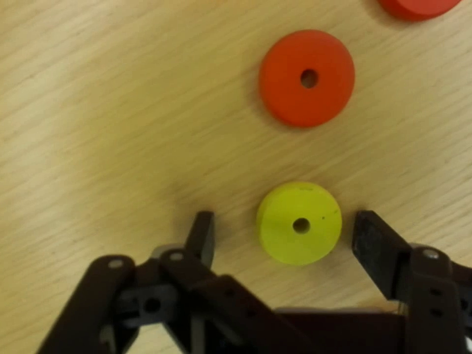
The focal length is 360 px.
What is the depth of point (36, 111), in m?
0.15
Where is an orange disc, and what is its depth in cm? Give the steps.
Location: (307, 69)
Edge pixels: (307, 30), (307, 126)
Span in pixels = 126 - 30 = 96 px
Actual span ≈ 3.6 cm
Depth = focal length * actual span / span in pixels = 360 * 3.6 / 96 = 13.5 cm
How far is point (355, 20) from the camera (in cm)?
14.4
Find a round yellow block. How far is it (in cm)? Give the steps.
Location: (298, 220)
Edge pixels: (256, 223), (341, 223)
Span in pixels = 341 - 256 = 85 px
Actual span ≈ 3.6 cm
Depth = focal length * actual span / span in pixels = 360 * 3.6 / 85 = 15.2 cm
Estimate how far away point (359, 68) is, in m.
0.15
